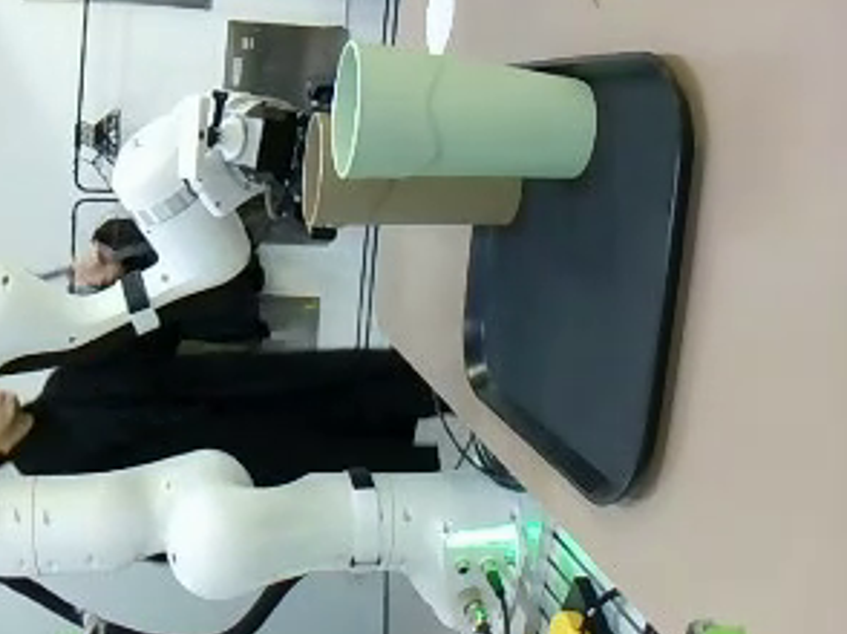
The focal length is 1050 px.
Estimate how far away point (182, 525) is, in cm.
102.8
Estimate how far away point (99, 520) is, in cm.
102.9
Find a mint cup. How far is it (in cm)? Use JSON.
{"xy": [413, 113], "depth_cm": 60.5}
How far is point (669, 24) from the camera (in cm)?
54.8
